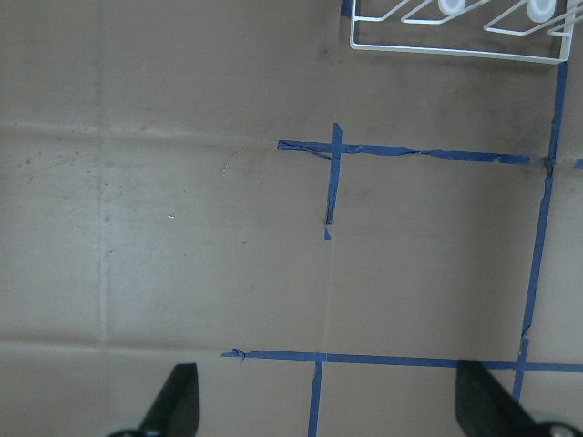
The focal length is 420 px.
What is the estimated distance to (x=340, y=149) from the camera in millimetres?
460

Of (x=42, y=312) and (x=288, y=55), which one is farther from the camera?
(x=42, y=312)

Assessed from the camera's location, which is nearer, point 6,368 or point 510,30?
point 510,30

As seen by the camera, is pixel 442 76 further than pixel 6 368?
No

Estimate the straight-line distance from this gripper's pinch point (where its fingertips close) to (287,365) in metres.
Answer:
0.352

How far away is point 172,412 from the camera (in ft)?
0.377

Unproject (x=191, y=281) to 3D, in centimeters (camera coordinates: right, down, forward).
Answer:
(-11.4, 7.1, 47.6)

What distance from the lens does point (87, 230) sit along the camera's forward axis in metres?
0.465

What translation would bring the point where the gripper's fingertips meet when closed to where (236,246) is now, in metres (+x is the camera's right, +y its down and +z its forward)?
(-0.075, -0.027, 0.312)

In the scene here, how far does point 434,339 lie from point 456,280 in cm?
7.3

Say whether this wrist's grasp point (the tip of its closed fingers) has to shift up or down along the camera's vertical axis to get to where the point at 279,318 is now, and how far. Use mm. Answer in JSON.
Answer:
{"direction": "down", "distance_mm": 56}

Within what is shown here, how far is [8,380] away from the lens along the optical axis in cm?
48.8

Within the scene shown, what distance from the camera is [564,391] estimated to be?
50.6 cm

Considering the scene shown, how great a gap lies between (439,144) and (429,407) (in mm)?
309

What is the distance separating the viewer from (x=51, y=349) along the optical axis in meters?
0.483

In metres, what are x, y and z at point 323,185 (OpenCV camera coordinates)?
(0.033, -0.037, 0.465)

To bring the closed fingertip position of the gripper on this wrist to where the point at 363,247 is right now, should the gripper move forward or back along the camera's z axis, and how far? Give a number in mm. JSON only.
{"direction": "forward", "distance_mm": 315}

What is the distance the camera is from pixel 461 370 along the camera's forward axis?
0.142 meters

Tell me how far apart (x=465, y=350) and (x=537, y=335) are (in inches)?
3.40

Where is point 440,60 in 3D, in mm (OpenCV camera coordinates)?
(156, -168, 449)

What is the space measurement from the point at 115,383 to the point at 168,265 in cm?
15.7

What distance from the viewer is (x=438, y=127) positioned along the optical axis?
18.05 inches

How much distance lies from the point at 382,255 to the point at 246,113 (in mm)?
216

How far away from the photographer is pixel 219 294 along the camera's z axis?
1.573ft

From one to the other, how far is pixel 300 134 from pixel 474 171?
0.643 ft
